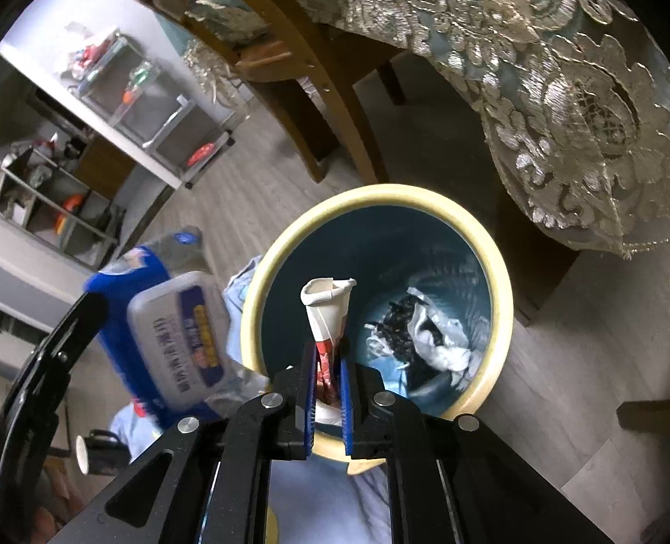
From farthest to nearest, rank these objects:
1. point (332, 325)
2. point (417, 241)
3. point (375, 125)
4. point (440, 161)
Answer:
point (375, 125) → point (440, 161) → point (417, 241) → point (332, 325)

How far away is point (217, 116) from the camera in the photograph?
118.7 centimetres

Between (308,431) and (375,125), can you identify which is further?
(375,125)

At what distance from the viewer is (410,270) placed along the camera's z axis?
409mm

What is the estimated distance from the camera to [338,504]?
18.5 centimetres

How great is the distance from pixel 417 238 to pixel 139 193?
248.0 cm

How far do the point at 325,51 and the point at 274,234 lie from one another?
0.549 meters

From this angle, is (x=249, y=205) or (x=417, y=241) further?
(x=249, y=205)

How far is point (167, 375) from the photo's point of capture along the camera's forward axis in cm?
13.4

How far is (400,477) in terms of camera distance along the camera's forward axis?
4.7cm

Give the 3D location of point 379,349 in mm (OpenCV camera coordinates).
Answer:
(70, 120, 406)

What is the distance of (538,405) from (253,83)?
81.6cm

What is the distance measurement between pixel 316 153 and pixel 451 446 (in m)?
0.781

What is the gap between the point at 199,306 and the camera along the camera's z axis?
151mm

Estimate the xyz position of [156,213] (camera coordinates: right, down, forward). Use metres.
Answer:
(-1.063, -0.358, 1.351)

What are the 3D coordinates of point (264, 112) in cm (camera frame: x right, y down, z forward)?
(-35.4, -81.2, 117.7)

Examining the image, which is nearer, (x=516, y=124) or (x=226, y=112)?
(x=516, y=124)

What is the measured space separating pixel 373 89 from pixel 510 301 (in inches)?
38.08

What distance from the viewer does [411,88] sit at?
755 millimetres

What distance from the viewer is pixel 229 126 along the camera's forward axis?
48.92 inches

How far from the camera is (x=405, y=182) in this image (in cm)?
60.4

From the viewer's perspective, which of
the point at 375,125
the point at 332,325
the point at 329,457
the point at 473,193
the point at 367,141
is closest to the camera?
the point at 332,325

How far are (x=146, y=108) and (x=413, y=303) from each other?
1.435m
